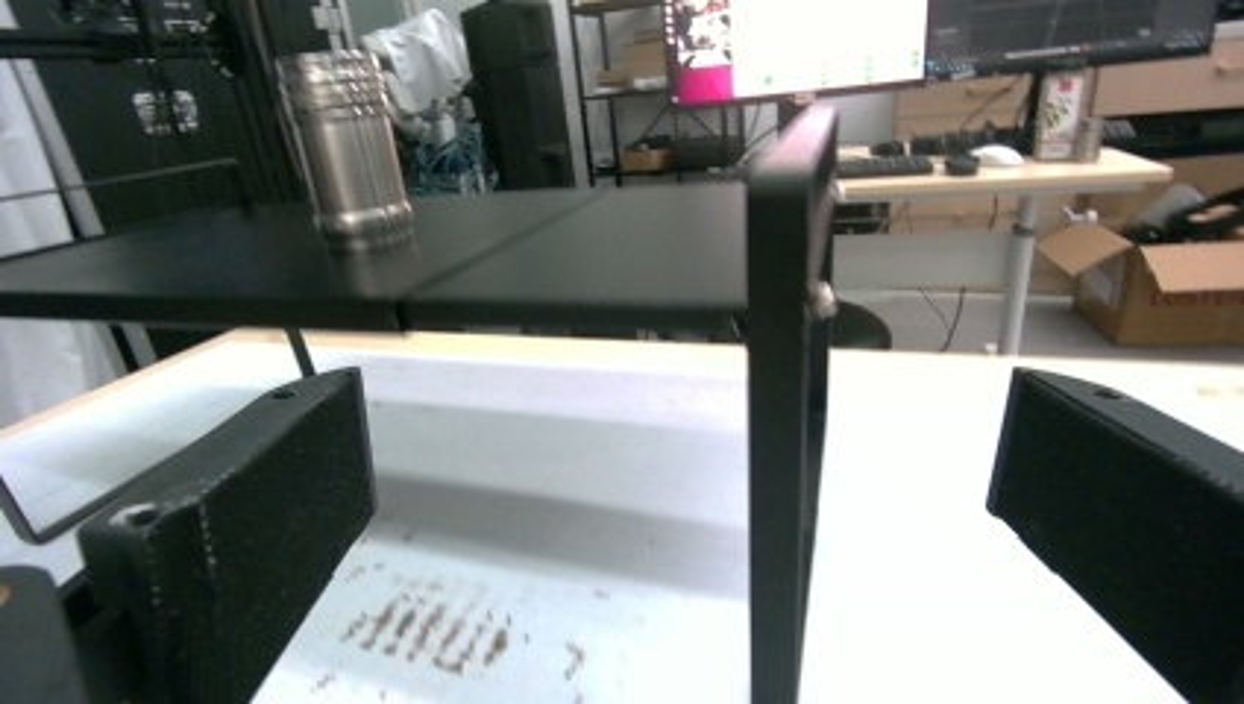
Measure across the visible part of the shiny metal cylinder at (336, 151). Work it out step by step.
Actual size ≈ 3.9 cm
Edges: (299, 160), (390, 139)
Apparent size = √((390 - 299)² + (160 - 139)²) = 93 px
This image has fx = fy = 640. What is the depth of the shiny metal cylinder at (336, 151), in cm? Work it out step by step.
Depth = focal length × actual size / apparent size = 640 × 3.9 / 93 = 26.8 cm
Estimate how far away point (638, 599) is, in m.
0.27
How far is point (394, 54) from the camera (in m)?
2.48
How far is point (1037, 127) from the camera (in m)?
1.29
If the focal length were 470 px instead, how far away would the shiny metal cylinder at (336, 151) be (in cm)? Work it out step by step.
Depth = focal length × actual size / apparent size = 470 × 3.9 / 93 = 19.7 cm
